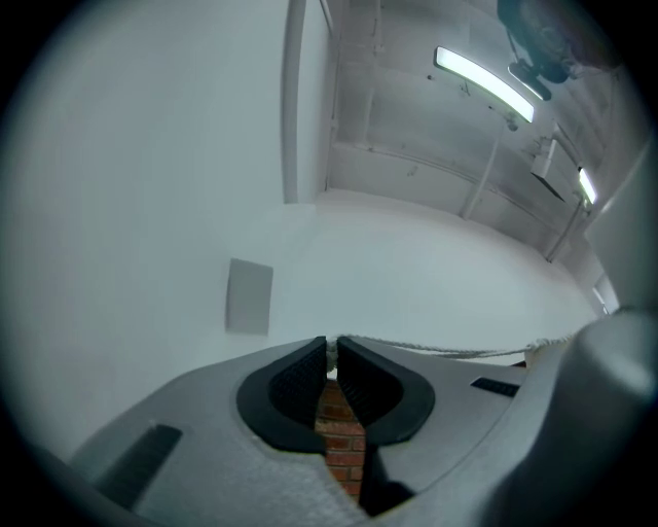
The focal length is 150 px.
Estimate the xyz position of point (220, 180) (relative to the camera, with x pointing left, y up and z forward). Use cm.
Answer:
(29.8, 22.1, 35.1)

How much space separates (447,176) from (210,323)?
220.4cm

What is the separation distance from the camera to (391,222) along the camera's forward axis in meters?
1.18

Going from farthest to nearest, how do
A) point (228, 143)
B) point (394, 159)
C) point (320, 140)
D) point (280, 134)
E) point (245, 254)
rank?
point (394, 159) > point (320, 140) > point (280, 134) > point (245, 254) > point (228, 143)

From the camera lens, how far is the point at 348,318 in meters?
0.57

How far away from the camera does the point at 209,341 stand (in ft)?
1.19

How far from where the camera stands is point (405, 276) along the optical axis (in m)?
0.76

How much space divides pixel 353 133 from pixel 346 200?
77.0 centimetres

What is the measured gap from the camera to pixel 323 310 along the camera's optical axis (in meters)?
0.59

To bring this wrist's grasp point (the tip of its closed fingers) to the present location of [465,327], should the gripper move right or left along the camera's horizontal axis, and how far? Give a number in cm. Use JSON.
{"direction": "right", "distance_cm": 62.6}

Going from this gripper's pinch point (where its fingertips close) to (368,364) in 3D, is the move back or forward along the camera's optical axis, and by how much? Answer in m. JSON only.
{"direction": "back", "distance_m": 0.039}

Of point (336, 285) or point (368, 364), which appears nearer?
point (368, 364)

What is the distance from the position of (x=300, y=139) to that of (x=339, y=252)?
24.87 inches

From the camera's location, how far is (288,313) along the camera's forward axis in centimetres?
56.4

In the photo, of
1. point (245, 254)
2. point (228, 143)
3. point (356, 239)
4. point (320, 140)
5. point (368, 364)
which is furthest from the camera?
point (320, 140)

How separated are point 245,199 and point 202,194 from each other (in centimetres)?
18.2

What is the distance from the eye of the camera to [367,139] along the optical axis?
1.41 m

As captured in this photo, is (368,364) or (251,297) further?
(251,297)

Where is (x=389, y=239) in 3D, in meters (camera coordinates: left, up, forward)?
(-0.404, 0.142, 0.998)

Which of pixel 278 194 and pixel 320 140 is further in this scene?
pixel 320 140

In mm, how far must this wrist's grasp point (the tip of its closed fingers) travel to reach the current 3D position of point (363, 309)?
534

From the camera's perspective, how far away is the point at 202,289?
1.113ft

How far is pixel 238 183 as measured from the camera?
42.3 cm

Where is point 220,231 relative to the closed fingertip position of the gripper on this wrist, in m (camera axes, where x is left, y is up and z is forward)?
(0.317, 0.138, 0.279)

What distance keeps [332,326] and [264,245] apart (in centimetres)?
41.4

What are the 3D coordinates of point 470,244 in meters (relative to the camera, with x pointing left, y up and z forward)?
(-1.274, 0.145, 1.114)

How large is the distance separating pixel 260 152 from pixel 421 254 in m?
1.02
